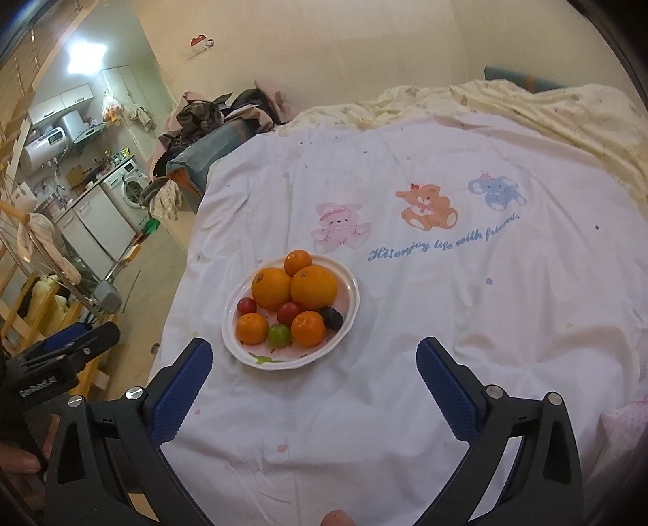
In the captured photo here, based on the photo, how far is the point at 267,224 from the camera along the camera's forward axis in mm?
511

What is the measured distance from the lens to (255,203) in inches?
23.38

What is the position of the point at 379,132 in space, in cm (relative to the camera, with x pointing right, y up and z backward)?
(21.9, 45.8, -73.0)

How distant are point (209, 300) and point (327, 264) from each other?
0.675ft

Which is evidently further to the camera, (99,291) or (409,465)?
(99,291)

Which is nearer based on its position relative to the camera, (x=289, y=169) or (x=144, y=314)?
(x=289, y=169)

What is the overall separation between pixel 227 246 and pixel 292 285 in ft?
0.71

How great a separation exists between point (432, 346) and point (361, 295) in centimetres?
23.7

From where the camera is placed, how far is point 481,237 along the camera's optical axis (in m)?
0.32

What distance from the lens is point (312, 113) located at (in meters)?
0.93

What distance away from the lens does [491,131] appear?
54.0 cm

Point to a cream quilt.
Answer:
(546, 105)

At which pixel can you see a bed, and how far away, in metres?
(445, 323), 0.262 metres

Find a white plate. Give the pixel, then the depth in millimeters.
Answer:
[351,283], 336 millimeters

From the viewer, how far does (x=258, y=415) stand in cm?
24.9

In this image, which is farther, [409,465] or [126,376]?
[126,376]

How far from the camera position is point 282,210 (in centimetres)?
53.2

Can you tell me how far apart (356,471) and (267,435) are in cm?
10.5

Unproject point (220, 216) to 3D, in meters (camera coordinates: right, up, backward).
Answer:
(-0.227, 0.128, -0.571)

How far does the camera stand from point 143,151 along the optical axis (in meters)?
2.29
